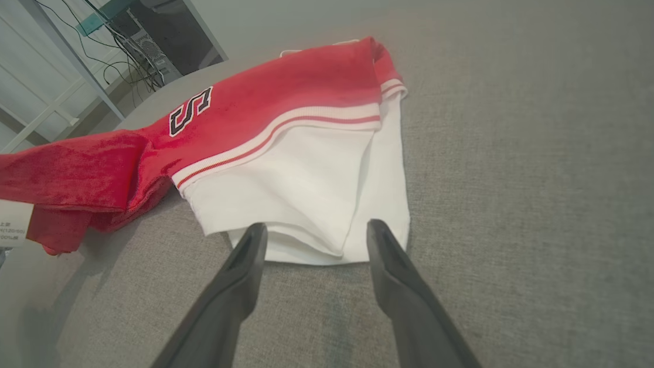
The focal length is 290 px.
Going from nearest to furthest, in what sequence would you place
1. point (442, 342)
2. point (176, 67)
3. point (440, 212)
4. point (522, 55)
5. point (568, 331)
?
point (442, 342) < point (568, 331) < point (440, 212) < point (522, 55) < point (176, 67)

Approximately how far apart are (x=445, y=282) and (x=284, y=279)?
0.08 metres

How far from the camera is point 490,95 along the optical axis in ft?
0.55

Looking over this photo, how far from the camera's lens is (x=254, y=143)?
0.20m

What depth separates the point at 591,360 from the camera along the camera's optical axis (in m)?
0.09

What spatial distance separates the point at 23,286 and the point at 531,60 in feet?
1.70

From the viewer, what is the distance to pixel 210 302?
67 millimetres

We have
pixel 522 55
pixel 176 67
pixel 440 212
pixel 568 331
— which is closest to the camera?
pixel 568 331

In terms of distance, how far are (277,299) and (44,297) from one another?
0.29 metres

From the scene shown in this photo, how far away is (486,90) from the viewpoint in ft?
0.56

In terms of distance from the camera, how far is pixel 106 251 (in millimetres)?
248

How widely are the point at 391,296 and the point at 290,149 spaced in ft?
0.41

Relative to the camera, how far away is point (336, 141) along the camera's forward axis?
179 mm

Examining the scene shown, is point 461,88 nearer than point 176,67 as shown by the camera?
Yes

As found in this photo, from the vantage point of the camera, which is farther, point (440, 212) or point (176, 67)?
point (176, 67)

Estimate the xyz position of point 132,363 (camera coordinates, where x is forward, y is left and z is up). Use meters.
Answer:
(0.170, 0.120, -0.111)

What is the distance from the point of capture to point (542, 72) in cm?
16.3

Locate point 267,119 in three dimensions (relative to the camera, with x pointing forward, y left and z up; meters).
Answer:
(0.204, 0.042, 0.046)

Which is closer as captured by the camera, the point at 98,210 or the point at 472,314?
the point at 472,314

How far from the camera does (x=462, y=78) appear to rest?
7.31 inches

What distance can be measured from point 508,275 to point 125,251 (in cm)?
26.7

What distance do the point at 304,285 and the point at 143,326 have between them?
0.399 feet

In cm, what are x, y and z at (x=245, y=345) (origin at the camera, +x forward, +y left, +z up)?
(14.0, 4.0, -7.9)
